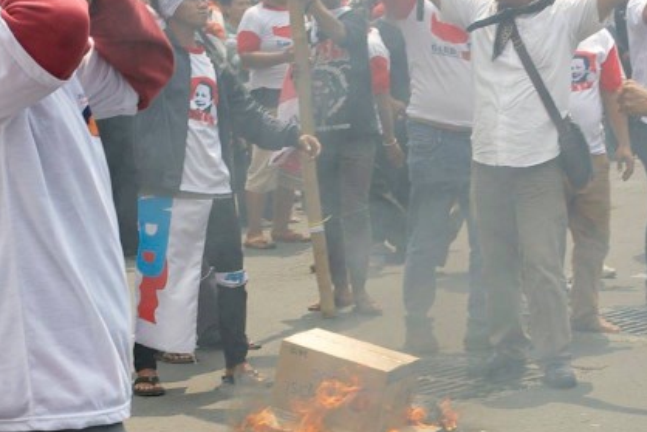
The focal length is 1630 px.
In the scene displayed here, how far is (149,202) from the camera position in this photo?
802 cm

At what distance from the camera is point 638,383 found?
309 inches

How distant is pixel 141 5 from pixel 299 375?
3.54 meters

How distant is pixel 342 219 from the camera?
990 centimetres

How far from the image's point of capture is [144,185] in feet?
26.0

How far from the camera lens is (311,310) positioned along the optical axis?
10.1 m

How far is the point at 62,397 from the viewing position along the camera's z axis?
313cm

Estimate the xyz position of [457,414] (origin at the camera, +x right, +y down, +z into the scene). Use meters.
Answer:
(0.61, 0.90, 7.38)

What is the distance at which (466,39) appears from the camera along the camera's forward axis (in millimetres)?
9105

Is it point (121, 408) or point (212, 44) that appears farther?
point (212, 44)

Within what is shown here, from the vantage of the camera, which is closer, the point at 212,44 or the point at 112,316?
the point at 112,316

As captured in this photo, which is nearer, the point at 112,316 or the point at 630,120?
the point at 112,316

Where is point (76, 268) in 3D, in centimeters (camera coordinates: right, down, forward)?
(-47, 10, 315)

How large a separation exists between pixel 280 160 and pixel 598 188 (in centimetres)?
238

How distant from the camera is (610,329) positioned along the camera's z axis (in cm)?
918

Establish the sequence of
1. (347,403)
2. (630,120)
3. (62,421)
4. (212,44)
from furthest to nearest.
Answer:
1. (630,120)
2. (212,44)
3. (347,403)
4. (62,421)

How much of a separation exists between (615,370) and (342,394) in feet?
5.95

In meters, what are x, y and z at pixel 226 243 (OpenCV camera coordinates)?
(-0.49, 0.14, 8.31)

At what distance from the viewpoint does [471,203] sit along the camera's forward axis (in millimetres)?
8329

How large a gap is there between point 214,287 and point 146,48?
501cm

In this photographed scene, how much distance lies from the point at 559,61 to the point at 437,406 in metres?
1.87

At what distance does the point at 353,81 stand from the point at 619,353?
2455 millimetres

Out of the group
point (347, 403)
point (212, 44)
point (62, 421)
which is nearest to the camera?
point (62, 421)
